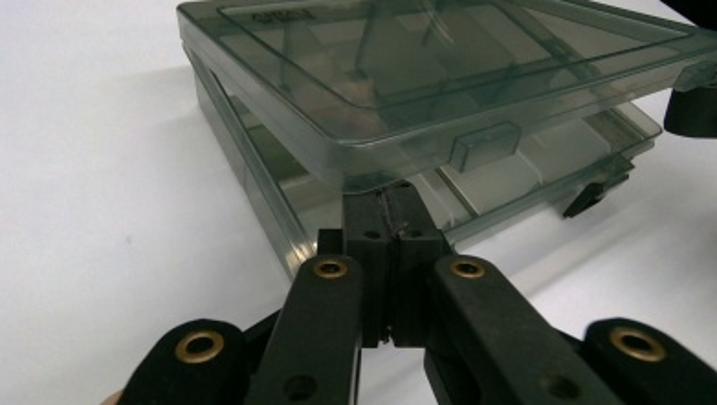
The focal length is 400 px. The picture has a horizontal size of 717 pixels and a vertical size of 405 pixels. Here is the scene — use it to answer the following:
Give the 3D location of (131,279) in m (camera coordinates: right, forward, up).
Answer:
(-0.082, 0.140, -0.028)

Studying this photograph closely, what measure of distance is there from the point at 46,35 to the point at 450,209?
222mm

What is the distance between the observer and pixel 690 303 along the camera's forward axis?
0.20 m

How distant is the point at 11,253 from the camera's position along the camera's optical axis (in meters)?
0.14

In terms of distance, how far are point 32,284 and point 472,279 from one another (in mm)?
146

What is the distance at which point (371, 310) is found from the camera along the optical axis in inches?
3.17

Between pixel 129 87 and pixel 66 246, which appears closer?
pixel 66 246

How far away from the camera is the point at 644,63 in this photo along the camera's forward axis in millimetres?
140

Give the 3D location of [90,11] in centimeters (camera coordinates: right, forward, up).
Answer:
(-15.0, 21.8, 10.7)

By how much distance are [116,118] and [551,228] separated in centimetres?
21.7

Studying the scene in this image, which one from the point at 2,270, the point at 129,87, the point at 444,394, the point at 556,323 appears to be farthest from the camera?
the point at 129,87

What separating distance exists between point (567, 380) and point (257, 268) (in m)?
0.12

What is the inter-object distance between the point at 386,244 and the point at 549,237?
0.15 meters

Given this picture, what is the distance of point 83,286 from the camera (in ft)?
0.44

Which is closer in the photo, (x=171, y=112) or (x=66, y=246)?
(x=66, y=246)

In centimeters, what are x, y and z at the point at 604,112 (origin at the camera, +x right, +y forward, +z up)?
(13.3, 21.9, 4.9)

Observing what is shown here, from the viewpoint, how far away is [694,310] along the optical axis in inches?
7.66

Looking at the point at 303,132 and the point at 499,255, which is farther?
the point at 499,255

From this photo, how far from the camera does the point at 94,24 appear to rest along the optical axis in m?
0.21

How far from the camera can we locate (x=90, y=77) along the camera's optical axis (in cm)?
19.1

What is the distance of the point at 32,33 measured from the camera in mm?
199

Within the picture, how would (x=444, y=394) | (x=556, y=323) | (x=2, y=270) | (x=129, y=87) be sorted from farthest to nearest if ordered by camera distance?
(x=129, y=87) > (x=556, y=323) > (x=2, y=270) > (x=444, y=394)

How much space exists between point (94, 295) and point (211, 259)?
0.04 m
